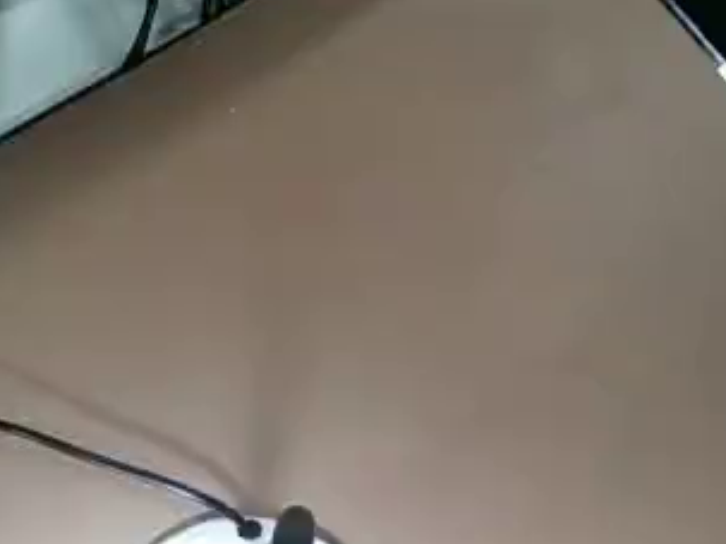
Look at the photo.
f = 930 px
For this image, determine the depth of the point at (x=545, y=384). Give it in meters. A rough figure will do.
0.53m

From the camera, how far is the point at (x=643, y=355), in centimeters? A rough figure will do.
55cm

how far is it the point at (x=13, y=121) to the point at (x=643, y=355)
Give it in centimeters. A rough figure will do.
39cm

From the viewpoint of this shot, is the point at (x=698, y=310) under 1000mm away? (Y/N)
Y

